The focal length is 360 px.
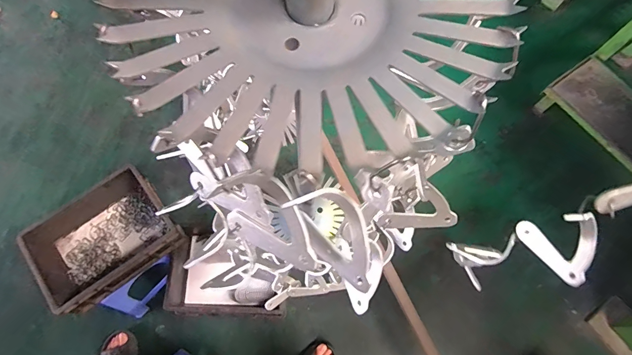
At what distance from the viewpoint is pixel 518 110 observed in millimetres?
1555

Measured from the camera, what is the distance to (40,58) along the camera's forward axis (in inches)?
61.67

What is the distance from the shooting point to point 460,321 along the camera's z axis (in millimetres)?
1252

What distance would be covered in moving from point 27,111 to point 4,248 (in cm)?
58.4

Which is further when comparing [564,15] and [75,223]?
[564,15]

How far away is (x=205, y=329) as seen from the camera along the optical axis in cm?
121.1

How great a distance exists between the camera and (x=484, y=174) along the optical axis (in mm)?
1443

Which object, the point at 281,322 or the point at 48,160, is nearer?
the point at 281,322

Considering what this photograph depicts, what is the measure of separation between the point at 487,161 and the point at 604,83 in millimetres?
426

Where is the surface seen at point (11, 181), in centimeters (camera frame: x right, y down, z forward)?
(-122.7, 1.5, 141.9)

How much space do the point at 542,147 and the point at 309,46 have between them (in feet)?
5.30

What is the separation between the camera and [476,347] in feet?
4.04

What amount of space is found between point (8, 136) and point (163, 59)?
176.8cm

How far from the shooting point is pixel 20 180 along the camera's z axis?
1.42 metres

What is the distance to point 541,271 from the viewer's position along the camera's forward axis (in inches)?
49.49

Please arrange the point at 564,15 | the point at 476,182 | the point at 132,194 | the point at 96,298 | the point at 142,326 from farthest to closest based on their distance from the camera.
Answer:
the point at 564,15 > the point at 476,182 > the point at 142,326 > the point at 132,194 > the point at 96,298

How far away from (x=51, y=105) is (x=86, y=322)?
95.5 cm

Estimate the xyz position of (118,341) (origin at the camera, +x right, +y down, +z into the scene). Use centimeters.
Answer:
(-63.6, 52.5, 114.1)

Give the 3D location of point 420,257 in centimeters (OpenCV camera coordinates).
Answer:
(36.1, 27.5, 126.2)

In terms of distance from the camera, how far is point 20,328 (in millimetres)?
1142

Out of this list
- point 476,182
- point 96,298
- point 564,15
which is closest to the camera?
point 96,298

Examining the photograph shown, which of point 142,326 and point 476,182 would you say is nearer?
point 142,326

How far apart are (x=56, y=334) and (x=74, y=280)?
1.022 feet
